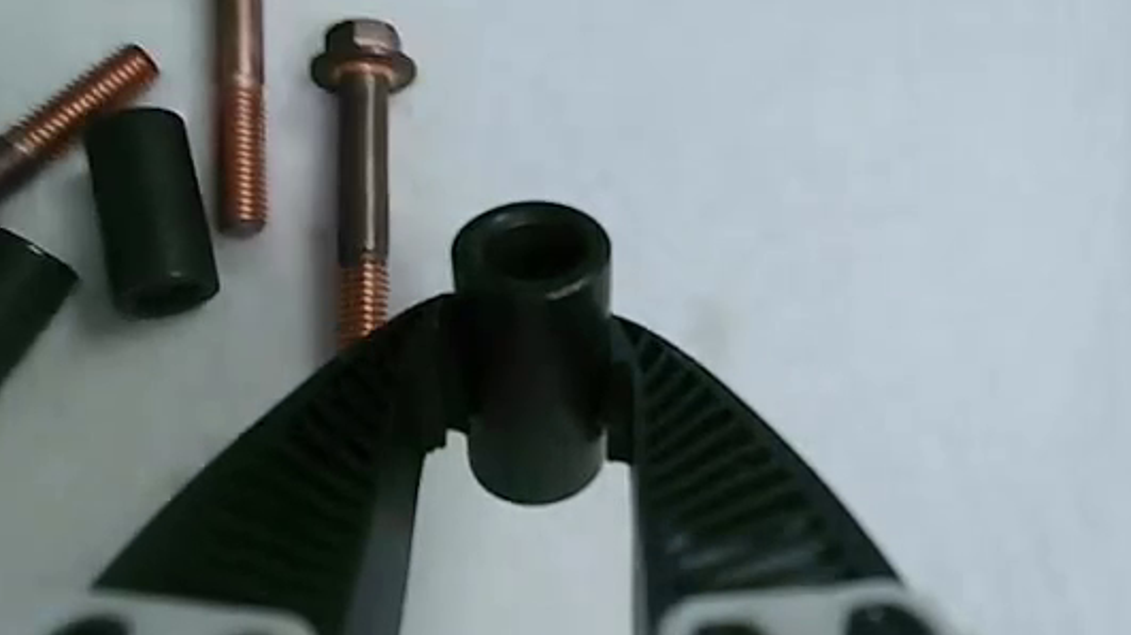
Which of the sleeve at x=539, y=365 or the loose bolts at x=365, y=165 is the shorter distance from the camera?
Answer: Looks like the sleeve.
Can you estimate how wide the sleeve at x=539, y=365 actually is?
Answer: 2.2 cm
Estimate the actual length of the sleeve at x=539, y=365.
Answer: My estimate is 4.2 cm.
